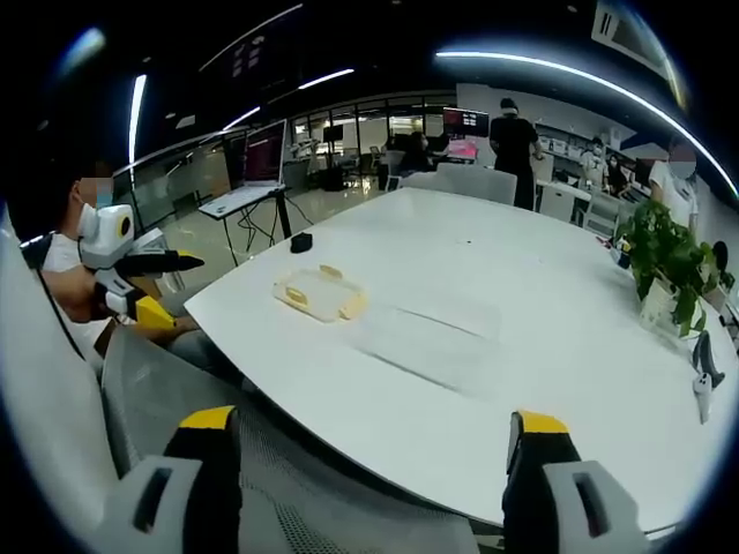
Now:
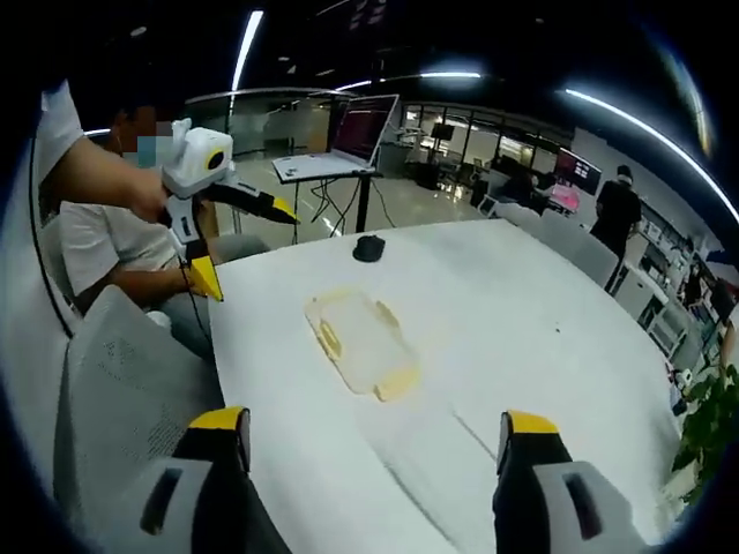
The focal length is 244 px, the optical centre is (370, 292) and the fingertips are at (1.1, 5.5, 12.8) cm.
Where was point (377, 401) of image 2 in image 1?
[344, 321]
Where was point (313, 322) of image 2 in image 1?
[280, 296]
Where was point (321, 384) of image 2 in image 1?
[301, 326]
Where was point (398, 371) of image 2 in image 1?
[352, 301]
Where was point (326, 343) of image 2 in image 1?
[293, 301]
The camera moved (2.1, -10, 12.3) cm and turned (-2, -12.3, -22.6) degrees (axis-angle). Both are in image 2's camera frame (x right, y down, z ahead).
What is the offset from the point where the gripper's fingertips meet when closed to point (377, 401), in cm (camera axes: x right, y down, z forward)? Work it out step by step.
Match in image 1: (344, 321)
Lens distortion: too large to triangulate
Depth ~ 27.2 cm
Right of the camera ~ 0.7 cm
Down from the camera ~ 13.1 cm
Offset = (right, down, depth) - fingertips = (0.7, 13.1, 27.2) - (1.1, 5.5, 12.8) = (-0.4, 7.6, 14.4) cm
Would closing now pinch that exact spot? no
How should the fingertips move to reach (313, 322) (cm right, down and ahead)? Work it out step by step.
Match in image 1: (280, 296)
Lens distortion: small
Corrected for the turn = (280, 296) rotated by (2, 12.3, 22.6) degrees = (341, 264)
Disparity in y = 264 - 322 = -58 px
Pixels from centre = 264 - 292 = -28 px
Depth = (focal length * move down - pixels from centre * move ahead) / disparity = (244 * (-10) - (-28) * 12.3) / (-58) = (-2440 - (-344.4)) / (-58) = -2095.6 / (-58) = 36.1 cm
Right of the camera ~ -8.7 cm
Down from the camera ~ 4.6 cm
Offset = (right, down, depth) - fingertips = (-8.7, 4.6, 36.1) - (1.1, 5.5, 12.8) = (-9.8, -0.9, 23.3) cm
Would closing now pinch that exact spot? no
